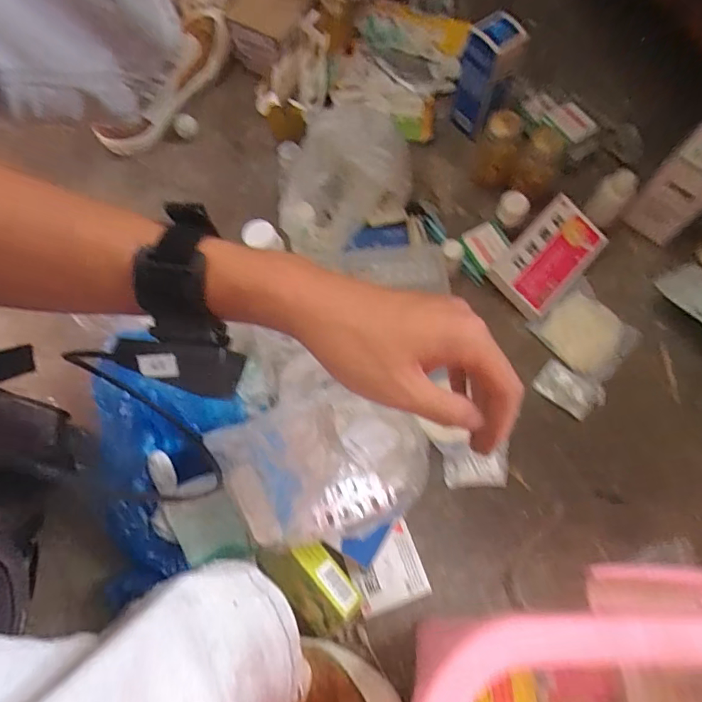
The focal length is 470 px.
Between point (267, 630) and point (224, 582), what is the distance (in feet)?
0.148

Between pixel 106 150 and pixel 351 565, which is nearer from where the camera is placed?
pixel 351 565

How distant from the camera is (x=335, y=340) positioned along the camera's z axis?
9.46 inches

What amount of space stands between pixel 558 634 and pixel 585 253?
1.543 ft

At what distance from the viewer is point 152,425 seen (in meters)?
0.472

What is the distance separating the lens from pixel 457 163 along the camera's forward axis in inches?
24.24

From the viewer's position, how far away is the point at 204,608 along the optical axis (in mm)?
313

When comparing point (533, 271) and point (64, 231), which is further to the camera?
point (533, 271)

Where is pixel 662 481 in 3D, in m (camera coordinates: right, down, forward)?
(0.333, 0.139, 0.498)

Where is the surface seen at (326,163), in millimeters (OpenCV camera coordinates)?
(-26, -200, 498)

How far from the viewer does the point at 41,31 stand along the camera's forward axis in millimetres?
404

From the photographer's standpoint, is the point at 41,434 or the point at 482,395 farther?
the point at 41,434

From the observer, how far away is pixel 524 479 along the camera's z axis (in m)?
0.497

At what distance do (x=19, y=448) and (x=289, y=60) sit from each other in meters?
0.591

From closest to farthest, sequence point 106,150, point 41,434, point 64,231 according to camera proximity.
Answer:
point 64,231
point 41,434
point 106,150

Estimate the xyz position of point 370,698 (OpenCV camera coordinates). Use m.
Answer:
(0.017, 0.302, 0.406)

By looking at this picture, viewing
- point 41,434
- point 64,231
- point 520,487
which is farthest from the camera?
point 520,487

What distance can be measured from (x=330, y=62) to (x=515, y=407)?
2.062 ft

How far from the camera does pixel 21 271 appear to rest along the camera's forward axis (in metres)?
0.243

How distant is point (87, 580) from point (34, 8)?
53.1 centimetres

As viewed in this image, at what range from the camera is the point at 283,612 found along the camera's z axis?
356mm

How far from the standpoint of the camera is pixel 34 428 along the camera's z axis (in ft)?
1.461

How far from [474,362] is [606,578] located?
16.5 cm
